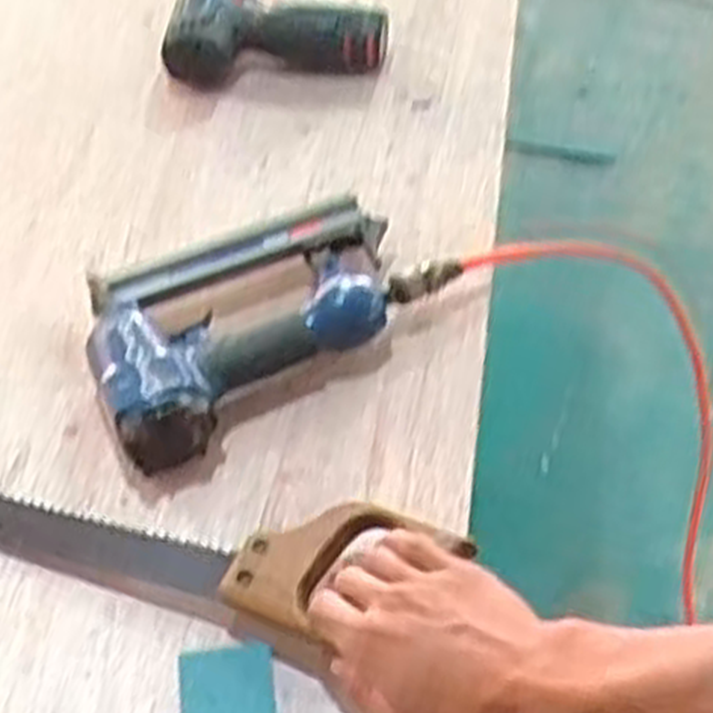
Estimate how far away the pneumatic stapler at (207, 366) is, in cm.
79.0
